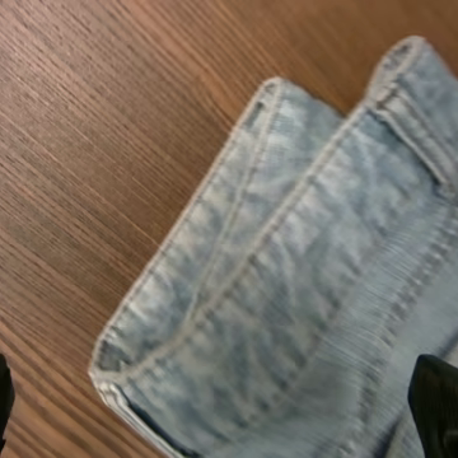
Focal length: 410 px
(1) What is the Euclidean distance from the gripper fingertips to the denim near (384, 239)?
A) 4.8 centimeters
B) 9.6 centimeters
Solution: B)
